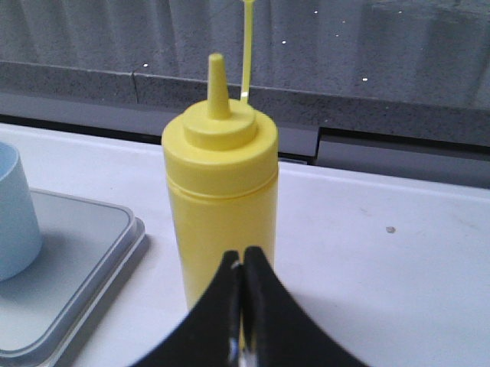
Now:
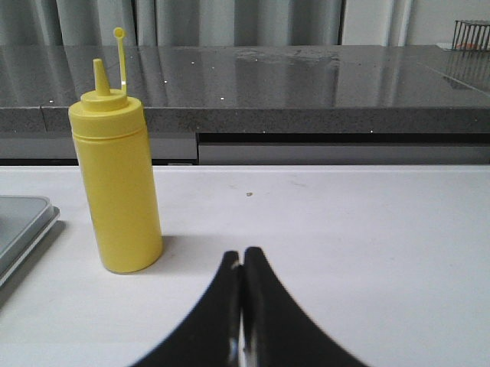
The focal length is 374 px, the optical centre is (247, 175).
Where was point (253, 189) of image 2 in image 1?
[397, 221]
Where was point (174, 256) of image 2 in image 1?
hidden
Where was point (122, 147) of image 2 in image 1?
[240, 210]
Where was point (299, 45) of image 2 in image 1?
out of view
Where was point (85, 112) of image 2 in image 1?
[187, 149]
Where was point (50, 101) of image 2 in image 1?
[145, 65]
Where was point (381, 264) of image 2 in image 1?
out of view
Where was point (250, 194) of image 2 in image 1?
[393, 230]
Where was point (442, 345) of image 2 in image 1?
out of view
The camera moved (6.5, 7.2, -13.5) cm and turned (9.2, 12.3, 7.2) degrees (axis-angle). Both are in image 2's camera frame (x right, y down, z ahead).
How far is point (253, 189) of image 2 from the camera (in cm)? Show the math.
Same point in image 1: (397, 221)
Lens distortion: small
Corrected for the turn = (397, 221) rotated by (-9.2, -12.3, -7.2) degrees = (321, 265)
Disparity in y = 265 − 189 = 76 px
Pixels from centre = 265 − 175 = 90 px
Depth = (focal length × move down − pixels from centre × move ahead) ÷ disparity = (374 × 7.2 − 90 × (-13.5)) ÷ 76 = (2692.8 − (-1215)) ÷ 76 = 3907.8 ÷ 76 = 51.4 cm
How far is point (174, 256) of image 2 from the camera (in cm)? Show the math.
Same point in image 1: hidden, so can't triangulate
Estimated depth ≈ 38.6 cm
